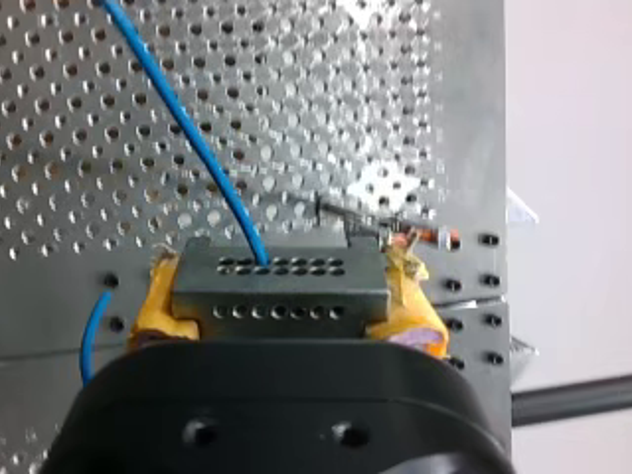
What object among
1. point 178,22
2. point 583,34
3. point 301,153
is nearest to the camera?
point 178,22

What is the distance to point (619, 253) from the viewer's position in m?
0.492

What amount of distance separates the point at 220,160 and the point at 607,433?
41.6 cm

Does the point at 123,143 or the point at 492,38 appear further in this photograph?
the point at 492,38

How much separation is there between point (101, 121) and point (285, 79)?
0.123 m

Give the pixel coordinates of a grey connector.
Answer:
(277, 287)

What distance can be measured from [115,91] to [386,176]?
190mm

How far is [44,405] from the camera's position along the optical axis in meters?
0.392

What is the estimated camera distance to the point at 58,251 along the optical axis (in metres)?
0.379

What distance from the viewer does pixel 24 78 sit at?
1.178ft

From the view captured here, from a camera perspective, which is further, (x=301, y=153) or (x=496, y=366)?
(x=496, y=366)

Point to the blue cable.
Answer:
(188, 125)

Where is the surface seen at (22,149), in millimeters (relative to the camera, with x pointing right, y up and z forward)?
(-185, 56, 365)

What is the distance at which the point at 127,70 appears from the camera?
0.371 m

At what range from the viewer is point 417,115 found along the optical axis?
16.44 inches

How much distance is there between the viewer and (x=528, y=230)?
18.43 inches

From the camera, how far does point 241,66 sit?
38.7 centimetres

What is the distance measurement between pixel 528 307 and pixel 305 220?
0.677 feet

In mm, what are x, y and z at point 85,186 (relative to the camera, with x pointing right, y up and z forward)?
(-149, 33, 377)
